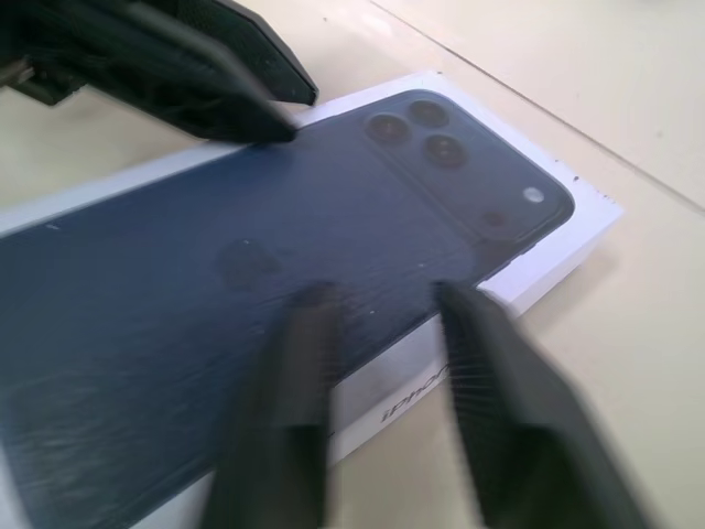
**Question:** The spot at (226,305) and the spot at (481,190): which is further from the camera?
Options: the spot at (481,190) | the spot at (226,305)
**Answer:** the spot at (481,190)

**Question:** Determine whether the spot at (413,202) is located at a distance greater than 7 cm from the camera.
Options: No | Yes
**Answer:** Yes

**Question:** Say the depth of the spot at (366,344).
Options: 10 cm | 5 cm | 3 cm
**Answer:** 10 cm

**Question:** Estimate how far from the lens the spot at (46,397) is.
Options: 2 cm | 4 cm | 8 cm
**Answer:** 8 cm

